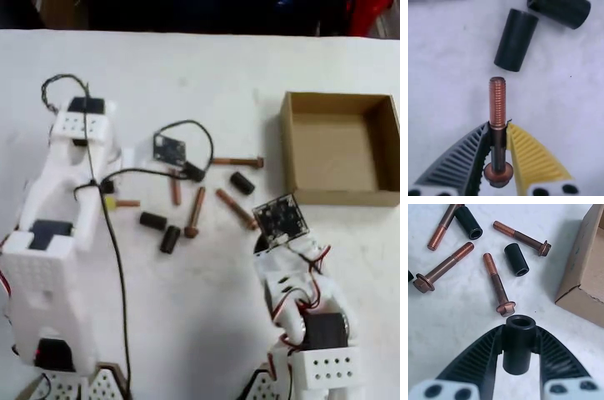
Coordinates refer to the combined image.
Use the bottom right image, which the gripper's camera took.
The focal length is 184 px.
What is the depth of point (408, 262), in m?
0.19
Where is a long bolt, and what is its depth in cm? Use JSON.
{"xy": [442, 267], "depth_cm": 18.3}
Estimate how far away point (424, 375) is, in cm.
15.7
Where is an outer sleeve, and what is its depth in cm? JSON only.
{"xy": [468, 223], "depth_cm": 20.2}
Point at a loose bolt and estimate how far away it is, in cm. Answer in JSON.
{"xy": [497, 285], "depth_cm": 19.4}
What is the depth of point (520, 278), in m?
0.21
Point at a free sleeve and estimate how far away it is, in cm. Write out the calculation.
Position in the image: (517, 259)
Edges: (509, 244), (523, 275)
Span in the image = √((523 − 509)² + (275 − 244)²) = 34 px
Real span ≈ 3.7 cm
Depth = focal length × real span ÷ span in the image = 184 × 3.7 ÷ 34 = 20.0 cm
